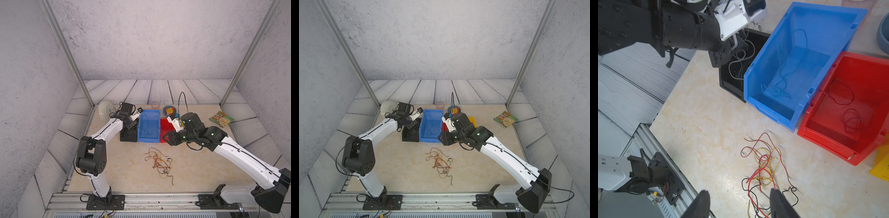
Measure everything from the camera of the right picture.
**Question:** Distance from the jaw tips to the red bin @ [826, 140] along the approach axis, in cm? Digits only.
**Answer:** 15.7

**Question:** From the jaws, how far left or right is the red bin @ [826, 140], in cm? Digits only. Use signs: + is right.
**Answer:** 17.7

